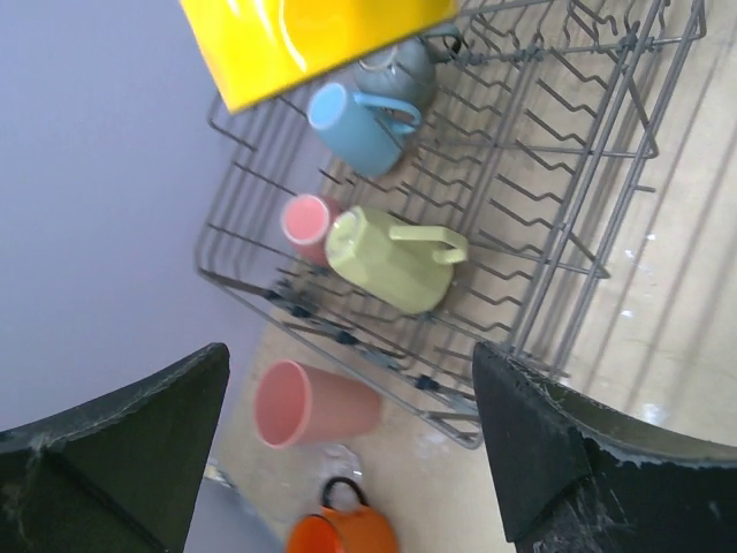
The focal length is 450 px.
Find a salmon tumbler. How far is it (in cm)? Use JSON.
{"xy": [311, 403], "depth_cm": 42.6}
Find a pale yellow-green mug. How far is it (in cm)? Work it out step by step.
Pixel: (392, 252)
Opposite edges: (336, 219), (449, 284)
Size in the image = √((449 − 336)² + (284 − 219)²) = 130 px
Real size ≈ 12.8 cm
Distance = focal length × real size / size in the image = 450 × 12.8 / 130 = 44.3 cm
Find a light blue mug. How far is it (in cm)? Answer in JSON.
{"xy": [351, 115], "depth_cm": 49.8}
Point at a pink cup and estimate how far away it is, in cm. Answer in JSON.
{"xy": [305, 221], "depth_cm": 49.3}
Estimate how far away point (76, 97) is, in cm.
46.3
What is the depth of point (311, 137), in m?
0.661
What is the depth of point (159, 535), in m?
0.100
